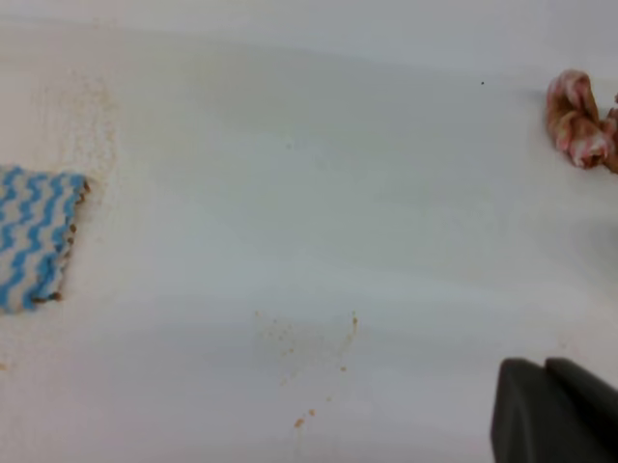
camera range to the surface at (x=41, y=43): 45cm
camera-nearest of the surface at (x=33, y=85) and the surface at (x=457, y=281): The surface at (x=457, y=281)
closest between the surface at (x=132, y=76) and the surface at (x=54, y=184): The surface at (x=54, y=184)
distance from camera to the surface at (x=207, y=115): 42cm
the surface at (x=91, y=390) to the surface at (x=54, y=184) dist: 13cm
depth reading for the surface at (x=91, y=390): 25cm
